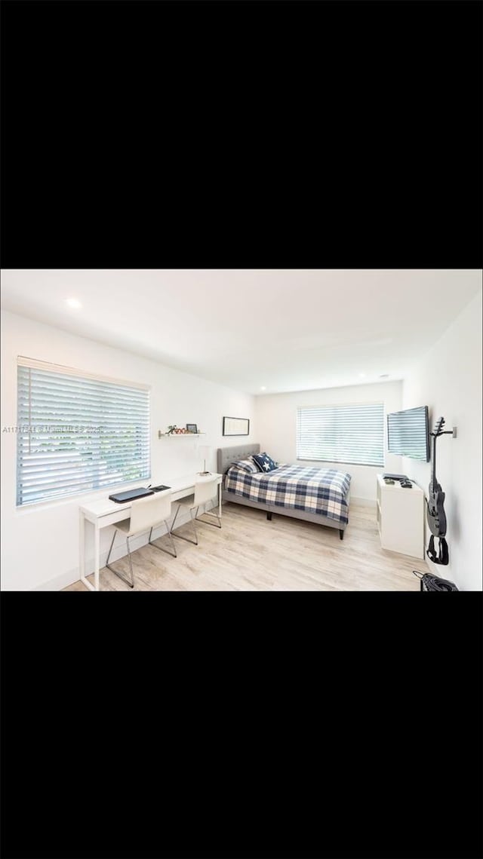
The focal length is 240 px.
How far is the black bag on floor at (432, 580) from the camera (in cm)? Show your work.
Edge pixels: (412, 572), (458, 590)
Actual size ≈ 33.1 cm
Size in the image = sqrt((458 - 412)^2 + (590 - 572)^2) = 49 px
Depth = focal length * actual size / size in the image = 240 * 33.1 / 49 = 162.1 cm
